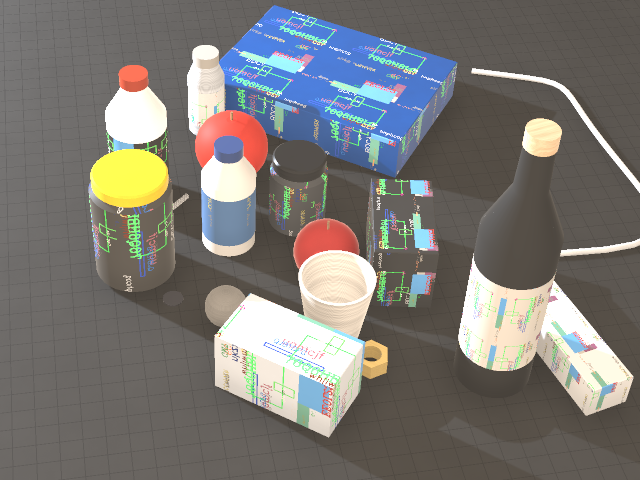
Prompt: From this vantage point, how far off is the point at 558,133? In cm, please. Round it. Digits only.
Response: 102

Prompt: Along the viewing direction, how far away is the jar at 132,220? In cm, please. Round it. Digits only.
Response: 121

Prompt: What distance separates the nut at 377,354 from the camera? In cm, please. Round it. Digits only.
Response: 123

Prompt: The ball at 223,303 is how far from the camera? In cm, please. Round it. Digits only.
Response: 123

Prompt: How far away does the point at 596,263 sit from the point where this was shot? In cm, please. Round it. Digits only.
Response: 135

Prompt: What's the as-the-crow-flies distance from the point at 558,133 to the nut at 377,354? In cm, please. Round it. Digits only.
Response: 32

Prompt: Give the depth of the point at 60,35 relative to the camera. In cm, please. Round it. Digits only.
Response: 162

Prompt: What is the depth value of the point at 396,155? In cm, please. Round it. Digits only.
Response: 142

